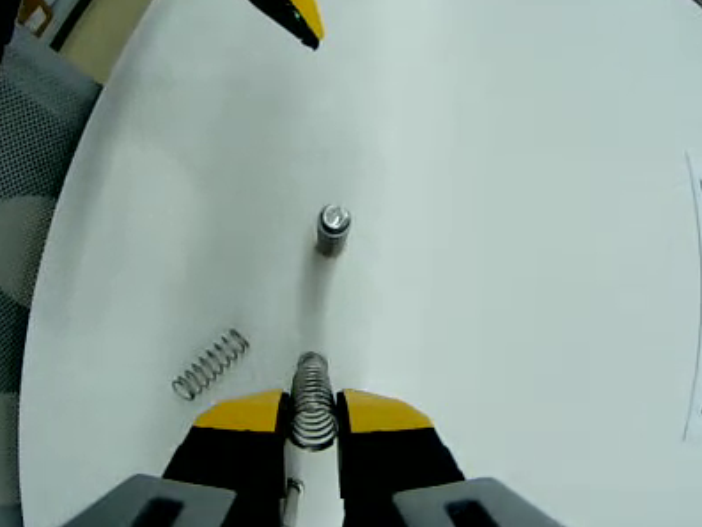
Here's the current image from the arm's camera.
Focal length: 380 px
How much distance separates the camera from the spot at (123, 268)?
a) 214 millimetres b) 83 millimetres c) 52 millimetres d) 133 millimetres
a) 214 millimetres
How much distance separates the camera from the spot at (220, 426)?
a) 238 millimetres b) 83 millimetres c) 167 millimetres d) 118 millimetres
b) 83 millimetres
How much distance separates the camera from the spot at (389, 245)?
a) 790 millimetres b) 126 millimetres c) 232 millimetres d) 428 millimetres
c) 232 millimetres
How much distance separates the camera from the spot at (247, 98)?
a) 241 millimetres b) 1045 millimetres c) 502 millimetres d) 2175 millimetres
a) 241 millimetres
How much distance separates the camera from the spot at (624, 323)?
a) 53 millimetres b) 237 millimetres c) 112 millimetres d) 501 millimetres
b) 237 millimetres
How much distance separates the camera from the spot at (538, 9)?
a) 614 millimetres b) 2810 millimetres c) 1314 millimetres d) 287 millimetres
d) 287 millimetres
